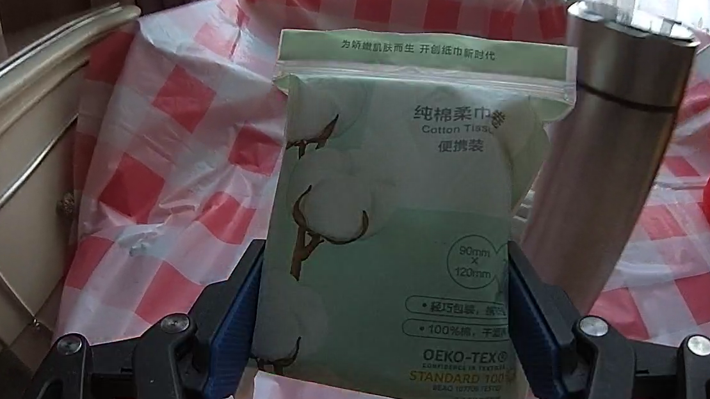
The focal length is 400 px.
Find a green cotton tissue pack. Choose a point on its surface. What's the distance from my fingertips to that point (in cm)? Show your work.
Where the fingertips would meet: pixel (381, 245), depth ≈ 13.1 cm
Green cotton tissue pack: pixel (390, 182), depth ≈ 10.0 cm
Ahead = object depth - fingertip depth = 10.0 - 13.1 = -3.1 cm
Right of the fingertips ≈ 0.2 cm
Down from the fingertips ≈ -2.5 cm
Total distance = √(ahead² + right² + down²) = √((-3.1)² + 0.2² + (-2.5)²) = 4.0 cm
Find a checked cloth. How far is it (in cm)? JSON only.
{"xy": [166, 99], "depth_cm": 34.0}
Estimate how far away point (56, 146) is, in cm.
27.3
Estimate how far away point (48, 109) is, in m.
0.27
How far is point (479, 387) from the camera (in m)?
0.08
